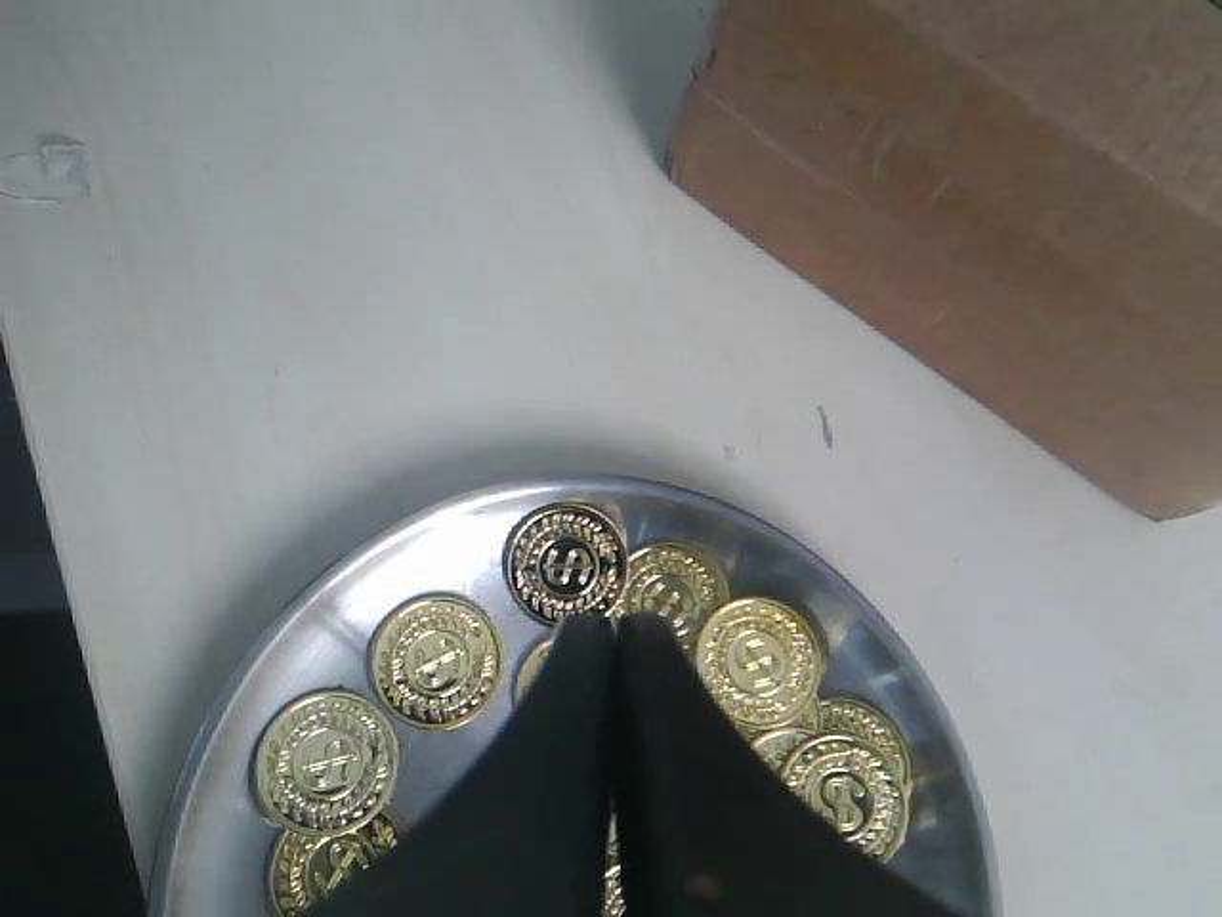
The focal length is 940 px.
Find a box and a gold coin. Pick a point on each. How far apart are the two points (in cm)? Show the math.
Box: at (990, 172), depth ≈ 22.9 cm
Gold coin: at (434, 650), depth ≈ 25.3 cm
Offset across the image ≈ 18.4 cm
Depth offset = 25.3 - 22.9 = 2.4 cm
Straight-line distance = √(offset across the image² + depth offset²) = √(18.4² + 2.4²) = 18.6 cm
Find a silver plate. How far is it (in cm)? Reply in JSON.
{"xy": [210, 870], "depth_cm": 22.6}
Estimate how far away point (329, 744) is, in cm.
24.1
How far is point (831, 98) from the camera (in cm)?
24.1
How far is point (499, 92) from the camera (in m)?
0.323
